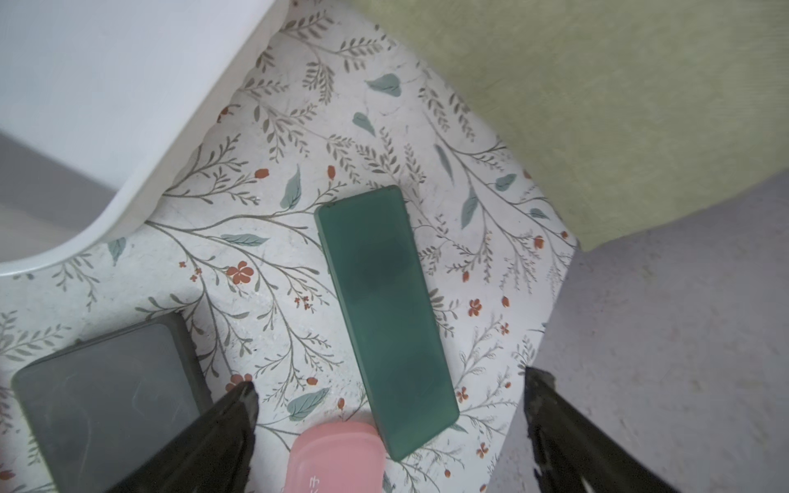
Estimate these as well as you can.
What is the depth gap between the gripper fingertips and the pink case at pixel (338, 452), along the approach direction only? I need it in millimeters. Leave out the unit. 57
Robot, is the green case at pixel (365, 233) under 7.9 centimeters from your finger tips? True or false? False
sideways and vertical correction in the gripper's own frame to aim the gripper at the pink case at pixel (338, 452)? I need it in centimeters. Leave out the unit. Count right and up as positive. -4.1, -13.9
